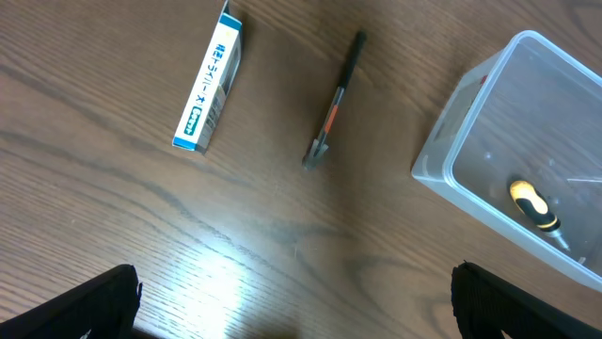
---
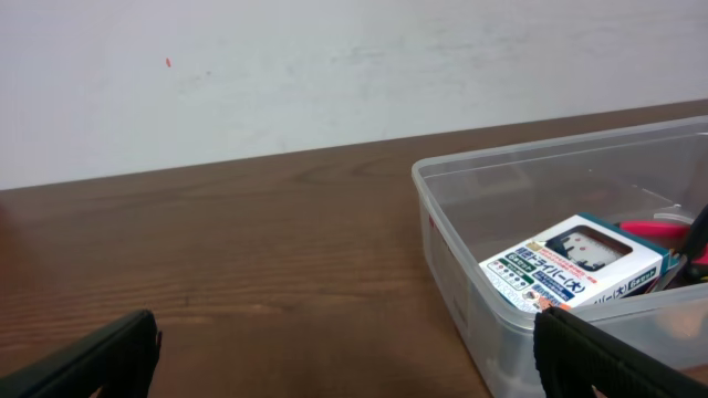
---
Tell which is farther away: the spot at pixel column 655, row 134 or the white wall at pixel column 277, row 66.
The white wall at pixel column 277, row 66.
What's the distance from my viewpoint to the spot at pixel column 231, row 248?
Approximately 0.403 metres.
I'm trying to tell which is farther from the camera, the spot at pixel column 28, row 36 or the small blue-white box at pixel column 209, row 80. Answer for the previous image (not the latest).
The spot at pixel column 28, row 36.
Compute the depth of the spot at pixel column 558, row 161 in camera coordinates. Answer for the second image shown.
Approximately 0.347 metres.
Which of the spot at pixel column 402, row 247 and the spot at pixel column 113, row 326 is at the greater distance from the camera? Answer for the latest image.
The spot at pixel column 402, row 247.
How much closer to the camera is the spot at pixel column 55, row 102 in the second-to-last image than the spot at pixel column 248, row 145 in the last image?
0.257 metres.
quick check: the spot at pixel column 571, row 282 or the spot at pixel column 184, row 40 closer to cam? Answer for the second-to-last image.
The spot at pixel column 184, row 40.
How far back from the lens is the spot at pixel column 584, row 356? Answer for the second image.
Approximately 0.070 metres.
